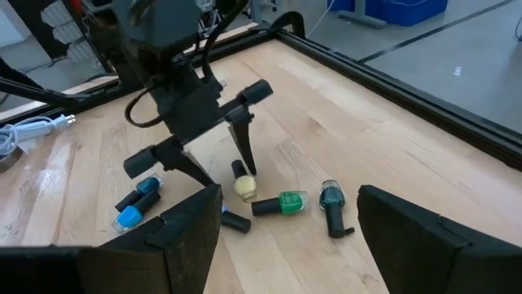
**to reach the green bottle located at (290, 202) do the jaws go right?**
Yes.

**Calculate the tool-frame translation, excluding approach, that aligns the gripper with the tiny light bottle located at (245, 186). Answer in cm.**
It's 3.0 centimetres to the left and 9.2 centimetres down in the gripper's frame.

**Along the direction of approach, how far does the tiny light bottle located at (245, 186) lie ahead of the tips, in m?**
Looks like 0.172 metres.

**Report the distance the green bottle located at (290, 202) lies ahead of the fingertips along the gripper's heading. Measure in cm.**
14.3 centimetres ahead.

